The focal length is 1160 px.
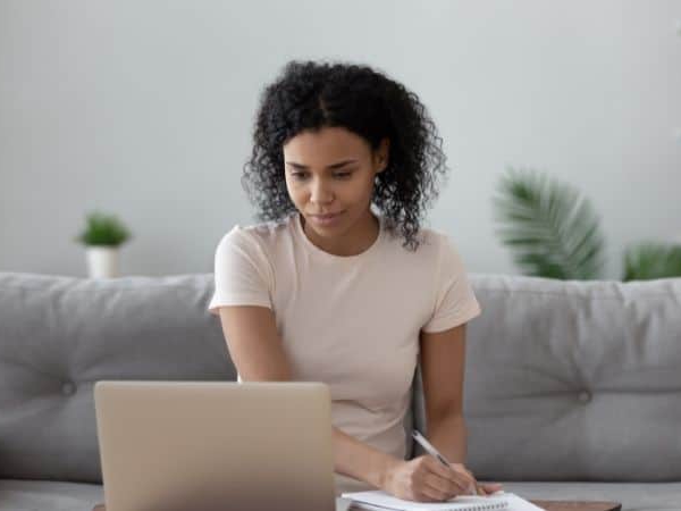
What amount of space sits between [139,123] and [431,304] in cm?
267

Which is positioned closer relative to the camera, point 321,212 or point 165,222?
point 321,212

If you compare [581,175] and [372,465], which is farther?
[581,175]

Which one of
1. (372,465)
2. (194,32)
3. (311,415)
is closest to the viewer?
(311,415)

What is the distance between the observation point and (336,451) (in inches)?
64.8

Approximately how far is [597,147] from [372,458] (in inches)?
118

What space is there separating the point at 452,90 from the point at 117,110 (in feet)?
4.09

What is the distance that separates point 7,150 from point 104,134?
36 centimetres

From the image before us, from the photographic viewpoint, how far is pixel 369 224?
1.89 m

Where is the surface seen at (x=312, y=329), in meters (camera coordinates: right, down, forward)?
(-0.04, 0.12, 1.81)

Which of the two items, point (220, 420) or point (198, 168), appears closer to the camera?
point (220, 420)

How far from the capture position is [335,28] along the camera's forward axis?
14.2ft

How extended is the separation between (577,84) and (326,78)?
2.78 m

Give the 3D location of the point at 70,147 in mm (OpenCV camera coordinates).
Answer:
(-996, -401, 4295)

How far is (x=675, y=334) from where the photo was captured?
7.16 ft

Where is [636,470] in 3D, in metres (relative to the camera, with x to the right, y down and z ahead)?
(0.55, 0.40, 2.15)

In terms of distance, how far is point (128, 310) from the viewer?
2.20 m

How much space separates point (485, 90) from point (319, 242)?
2632 millimetres

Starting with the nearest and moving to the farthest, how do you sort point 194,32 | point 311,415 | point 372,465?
point 311,415, point 372,465, point 194,32

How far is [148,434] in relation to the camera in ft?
4.24

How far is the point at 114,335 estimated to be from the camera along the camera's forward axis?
218 centimetres

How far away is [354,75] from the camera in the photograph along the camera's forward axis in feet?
5.78

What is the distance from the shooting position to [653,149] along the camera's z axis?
14.3ft
